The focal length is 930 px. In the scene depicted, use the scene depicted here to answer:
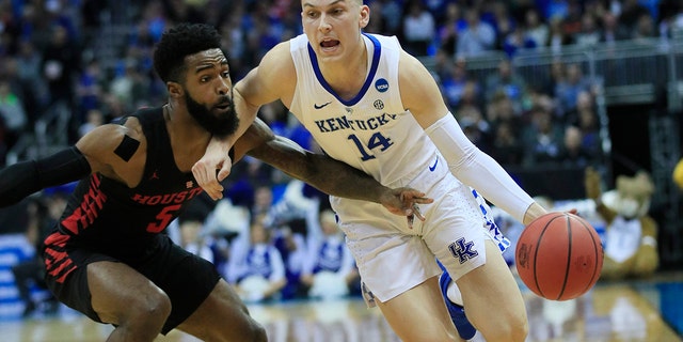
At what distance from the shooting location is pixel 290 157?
18.8ft

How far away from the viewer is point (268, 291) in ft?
41.0

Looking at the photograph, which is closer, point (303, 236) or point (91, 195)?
point (91, 195)

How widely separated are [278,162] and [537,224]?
5.51ft

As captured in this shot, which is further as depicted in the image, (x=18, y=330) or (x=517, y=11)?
(x=517, y=11)

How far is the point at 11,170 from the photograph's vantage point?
4.92 m

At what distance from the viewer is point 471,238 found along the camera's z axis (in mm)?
5180

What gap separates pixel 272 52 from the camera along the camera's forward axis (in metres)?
5.27

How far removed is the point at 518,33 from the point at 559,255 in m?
11.6

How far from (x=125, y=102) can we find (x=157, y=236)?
10497mm

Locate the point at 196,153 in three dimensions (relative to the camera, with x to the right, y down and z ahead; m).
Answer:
(-0.85, -0.10, 5.45)

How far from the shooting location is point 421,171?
5332mm

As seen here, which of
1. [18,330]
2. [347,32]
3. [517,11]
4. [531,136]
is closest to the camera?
[347,32]

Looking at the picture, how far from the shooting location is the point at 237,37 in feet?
56.7

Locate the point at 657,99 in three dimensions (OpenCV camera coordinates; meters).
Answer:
(4.93, -1.11, 14.42)

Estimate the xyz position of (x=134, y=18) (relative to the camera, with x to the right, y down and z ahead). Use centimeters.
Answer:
(-428, -316, 1920)

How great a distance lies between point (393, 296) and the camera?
5.22 meters

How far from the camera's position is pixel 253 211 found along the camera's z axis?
13055 millimetres

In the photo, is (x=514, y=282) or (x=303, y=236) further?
(x=303, y=236)

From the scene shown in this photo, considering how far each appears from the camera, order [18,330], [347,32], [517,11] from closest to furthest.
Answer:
1. [347,32]
2. [18,330]
3. [517,11]

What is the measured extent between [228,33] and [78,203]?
12058 mm

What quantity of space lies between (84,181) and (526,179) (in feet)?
26.8

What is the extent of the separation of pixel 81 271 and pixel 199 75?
1.29 m
